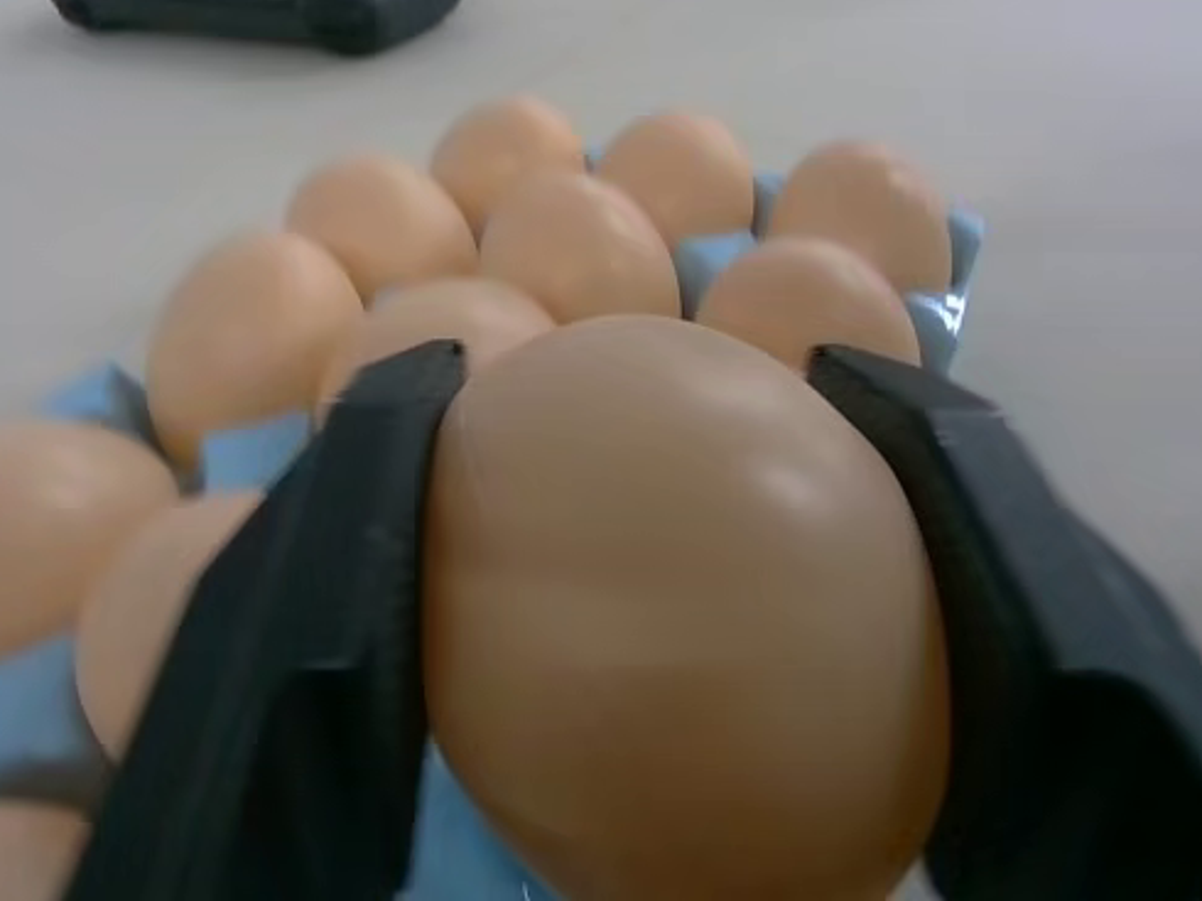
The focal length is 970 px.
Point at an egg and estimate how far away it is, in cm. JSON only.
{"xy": [567, 239], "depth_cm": 21.7}
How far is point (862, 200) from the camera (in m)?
0.23
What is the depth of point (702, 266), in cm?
22.5
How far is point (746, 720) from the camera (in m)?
0.06
